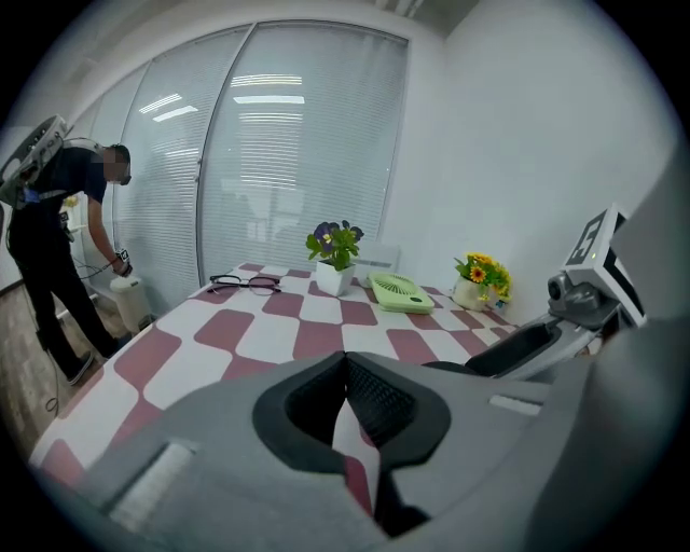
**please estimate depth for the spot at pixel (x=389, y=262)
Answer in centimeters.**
Its depth is about 88.7 cm.

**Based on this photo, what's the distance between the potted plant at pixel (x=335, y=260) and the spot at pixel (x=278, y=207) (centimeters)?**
Roughly 68.3 cm.

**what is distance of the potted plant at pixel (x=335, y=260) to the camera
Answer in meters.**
Estimated at 0.308 m.

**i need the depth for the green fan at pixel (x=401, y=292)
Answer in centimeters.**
It's 34.6 cm away.

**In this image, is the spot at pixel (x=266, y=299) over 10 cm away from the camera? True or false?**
true

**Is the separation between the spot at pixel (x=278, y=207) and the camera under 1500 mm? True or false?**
true

